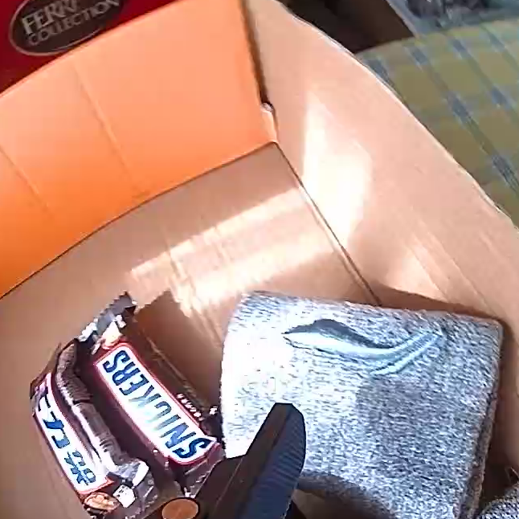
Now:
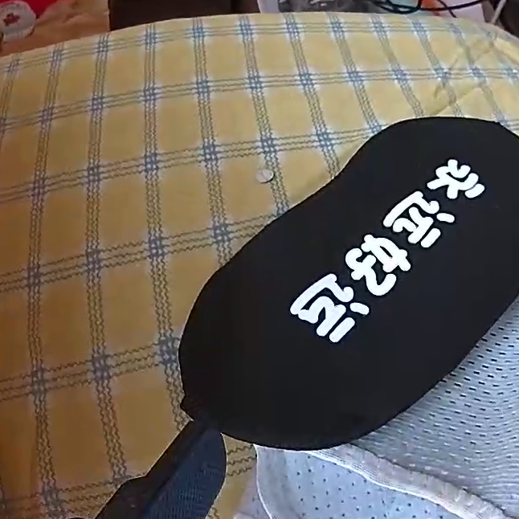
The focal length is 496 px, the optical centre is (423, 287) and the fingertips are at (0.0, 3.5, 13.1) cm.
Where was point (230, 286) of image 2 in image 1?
out of view
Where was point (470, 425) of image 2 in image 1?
out of view
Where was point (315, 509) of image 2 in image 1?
out of view
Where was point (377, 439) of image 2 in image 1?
out of view
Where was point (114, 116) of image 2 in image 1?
[440, 130]
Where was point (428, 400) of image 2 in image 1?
out of view
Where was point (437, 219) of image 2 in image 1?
out of view
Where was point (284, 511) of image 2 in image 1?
out of view
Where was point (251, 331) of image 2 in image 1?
out of view
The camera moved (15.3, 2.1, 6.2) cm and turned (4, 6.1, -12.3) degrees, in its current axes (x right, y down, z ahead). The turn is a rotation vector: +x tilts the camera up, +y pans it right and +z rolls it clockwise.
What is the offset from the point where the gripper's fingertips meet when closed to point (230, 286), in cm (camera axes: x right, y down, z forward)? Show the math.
In image 1: out of view, so can't triangulate
Depth: about 17.0 cm
Right of the camera: about -7.0 cm
Down from the camera: about -0.1 cm
From the fingertips = (right, down, depth) - fingertips = (-7.0, -0.1, 17.0) - (0.0, 3.5, 13.1) = (-7.0, -3.6, 3.9) cm
Would closing now pinch that exact spot? no
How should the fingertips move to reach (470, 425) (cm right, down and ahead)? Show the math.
In image 1: out of view, so can't triangulate
Depth: about 15.3 cm
Right of the camera: about 1.5 cm
Down from the camera: about 4.4 cm
From the fingertips = (right, down, depth) - fingertips = (1.5, 4.4, 15.3) - (0.0, 3.5, 13.1) = (1.5, 0.9, 2.2) cm
Would closing now pinch that exact spot? no
